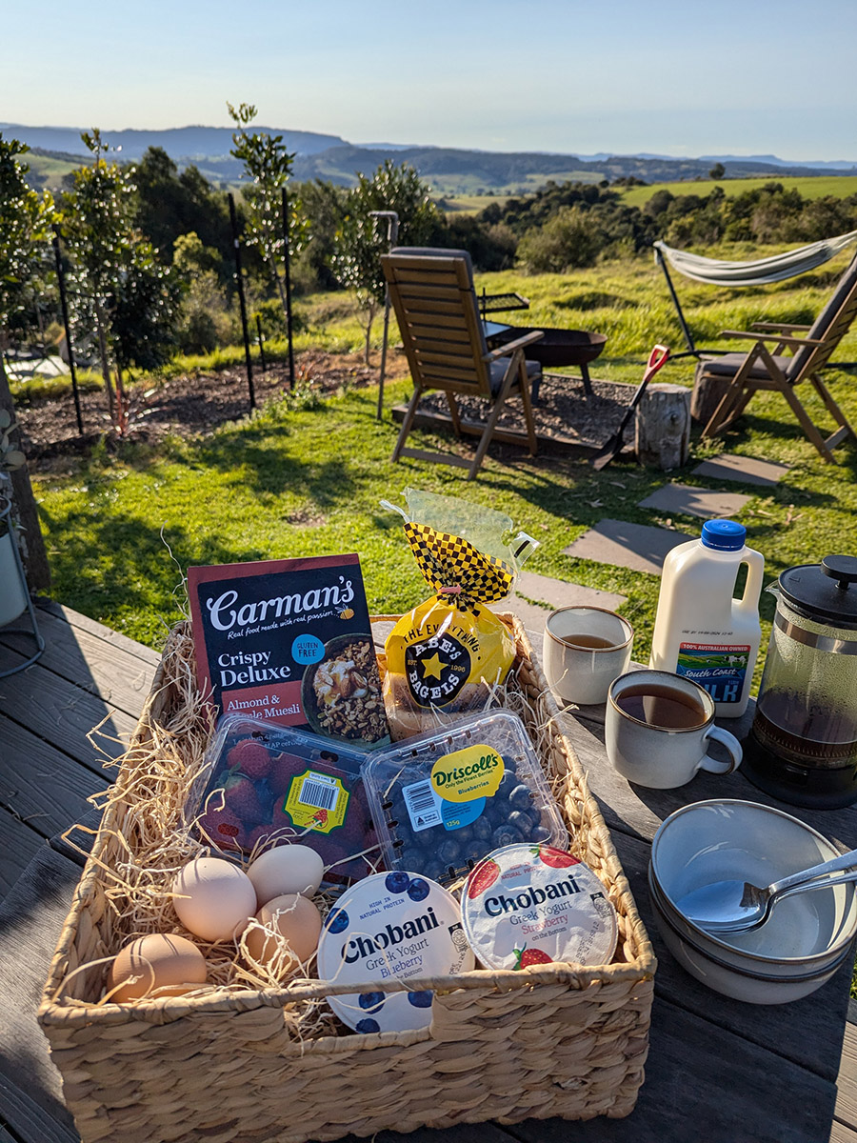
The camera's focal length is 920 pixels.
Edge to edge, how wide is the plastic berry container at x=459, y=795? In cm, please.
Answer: 11.2 cm.
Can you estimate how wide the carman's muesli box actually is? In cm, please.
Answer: 19.0 cm.
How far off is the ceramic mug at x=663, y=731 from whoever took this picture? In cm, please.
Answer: 79.0 cm.
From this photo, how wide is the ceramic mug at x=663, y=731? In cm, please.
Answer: 10.4 cm.
